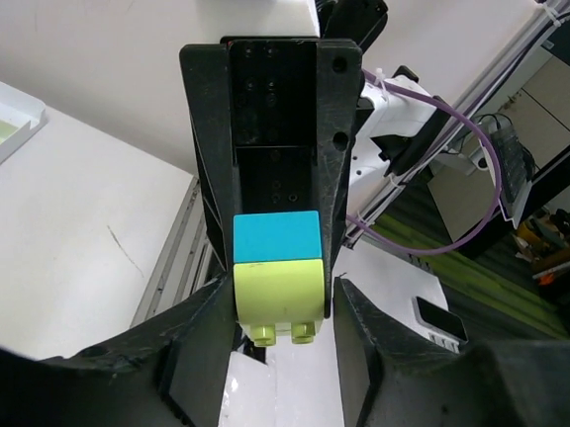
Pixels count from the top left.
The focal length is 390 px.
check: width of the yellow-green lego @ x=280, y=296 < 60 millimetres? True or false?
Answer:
true
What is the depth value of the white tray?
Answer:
about 616 millimetres
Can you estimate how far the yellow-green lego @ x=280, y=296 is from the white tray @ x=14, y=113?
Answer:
about 693 millimetres
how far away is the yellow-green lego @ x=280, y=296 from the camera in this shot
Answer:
about 138 millimetres
